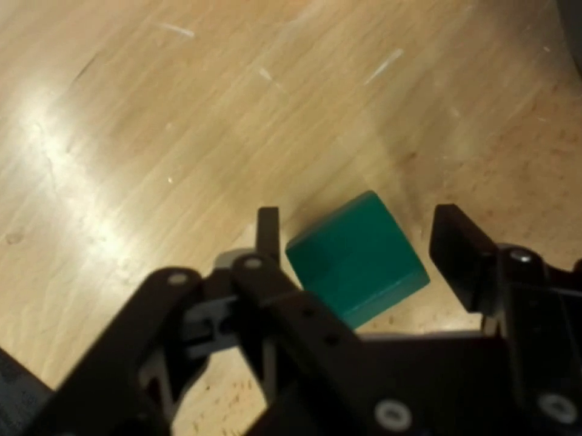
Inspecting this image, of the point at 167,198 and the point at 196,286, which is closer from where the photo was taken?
the point at 196,286

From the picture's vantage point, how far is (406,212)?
191 mm

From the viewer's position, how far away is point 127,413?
0.073 meters

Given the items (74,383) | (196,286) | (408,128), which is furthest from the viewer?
(408,128)

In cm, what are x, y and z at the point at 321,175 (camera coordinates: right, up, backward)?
(1.3, 1.8, -19.1)

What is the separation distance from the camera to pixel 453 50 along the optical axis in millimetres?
181

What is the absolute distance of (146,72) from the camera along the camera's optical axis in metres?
0.192

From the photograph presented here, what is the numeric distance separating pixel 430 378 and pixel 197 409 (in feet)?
0.517

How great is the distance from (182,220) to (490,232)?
134 mm

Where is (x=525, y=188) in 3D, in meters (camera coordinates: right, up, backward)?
(0.099, 0.013, -0.186)

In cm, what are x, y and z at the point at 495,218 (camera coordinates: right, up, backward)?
(8.7, 0.0, -18.9)

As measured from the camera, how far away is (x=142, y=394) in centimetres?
7.8

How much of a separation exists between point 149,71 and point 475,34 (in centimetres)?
13.6

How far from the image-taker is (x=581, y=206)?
0.186m

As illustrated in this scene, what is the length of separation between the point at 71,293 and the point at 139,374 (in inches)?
5.61

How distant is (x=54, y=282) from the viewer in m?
0.206

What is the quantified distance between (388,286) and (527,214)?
0.250 feet

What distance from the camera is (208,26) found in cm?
18.8

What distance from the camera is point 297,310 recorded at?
0.090 meters

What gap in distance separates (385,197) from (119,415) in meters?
0.142

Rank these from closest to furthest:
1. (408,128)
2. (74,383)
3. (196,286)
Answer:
(74,383) < (196,286) < (408,128)

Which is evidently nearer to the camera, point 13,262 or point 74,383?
point 74,383
